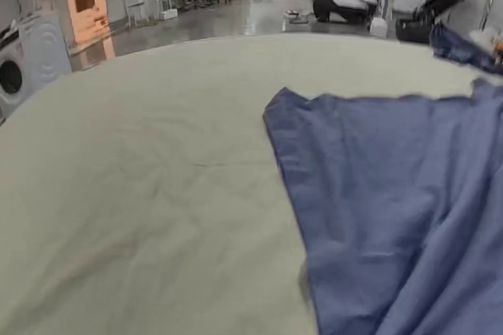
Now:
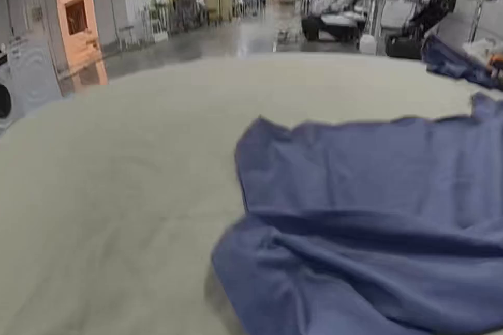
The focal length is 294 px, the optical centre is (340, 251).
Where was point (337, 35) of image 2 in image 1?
[348, 17]
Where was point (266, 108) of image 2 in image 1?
[288, 80]
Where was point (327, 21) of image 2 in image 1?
[339, 3]
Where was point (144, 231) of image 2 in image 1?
[186, 174]
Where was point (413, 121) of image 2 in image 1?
[417, 99]
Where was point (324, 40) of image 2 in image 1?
[334, 21]
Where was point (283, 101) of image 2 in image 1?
[301, 76]
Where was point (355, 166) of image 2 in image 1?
[366, 131]
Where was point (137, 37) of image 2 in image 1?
[146, 14]
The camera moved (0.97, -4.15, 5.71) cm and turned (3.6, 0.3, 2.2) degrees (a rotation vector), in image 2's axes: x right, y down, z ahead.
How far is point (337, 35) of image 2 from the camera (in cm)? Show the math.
Same point in image 1: (348, 17)
Lens distortion: too large to triangulate
Depth: about 311.7 cm
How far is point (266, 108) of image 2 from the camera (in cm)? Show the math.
Same point in image 1: (288, 80)
Lens distortion: too large to triangulate
Depth: about 43.5 cm
